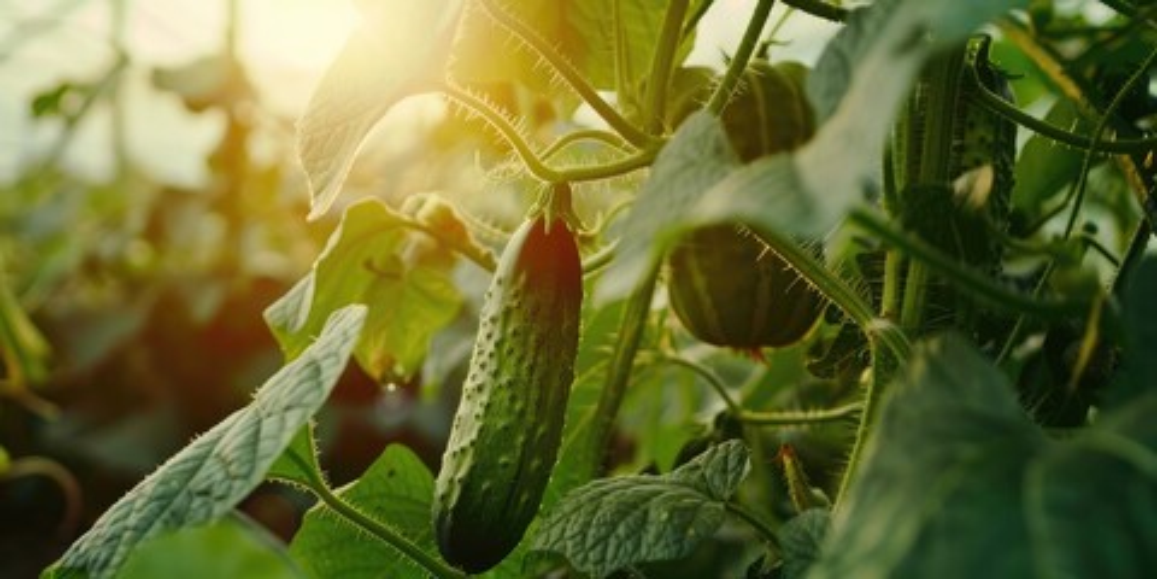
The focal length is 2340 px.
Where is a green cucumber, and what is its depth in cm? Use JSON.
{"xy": [512, 399], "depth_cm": 81.7}
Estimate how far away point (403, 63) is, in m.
0.705
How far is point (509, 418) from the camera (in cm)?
81.4
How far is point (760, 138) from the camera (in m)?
0.915
